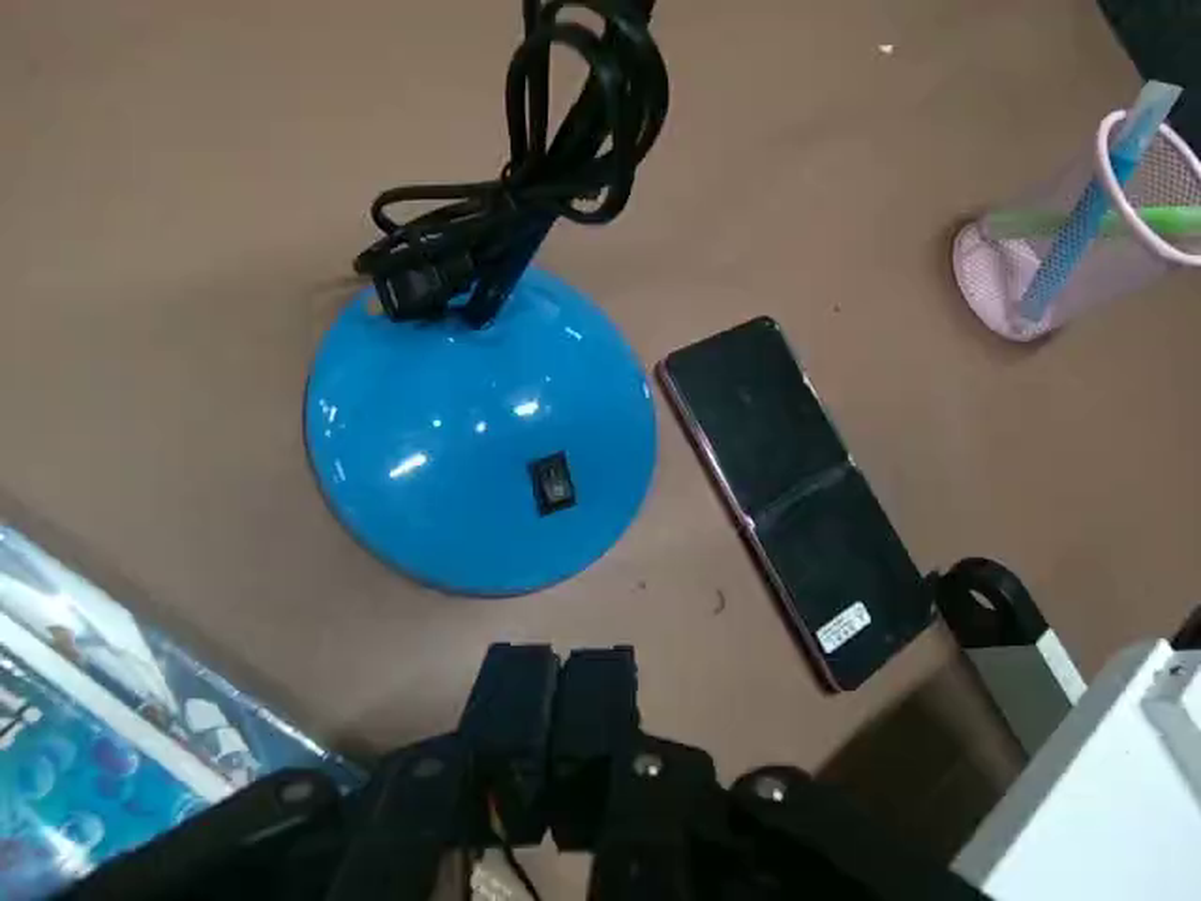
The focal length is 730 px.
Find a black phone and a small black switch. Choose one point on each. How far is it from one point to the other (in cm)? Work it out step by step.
Black phone: at (789, 496), depth: about 33.3 cm
Small black switch: at (548, 485), depth: about 25.7 cm
Gap in the image plane: about 10.4 cm
Depth gap = 33.3 - 25.7 = 7.6 cm
Distance = sqrt(gap in the image plane^2 + depth gap^2) = sqrt(10.4^2 + 7.6^2) = 12.9 cm
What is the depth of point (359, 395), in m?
0.27
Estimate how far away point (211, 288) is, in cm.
26.6
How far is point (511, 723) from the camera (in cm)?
11.5
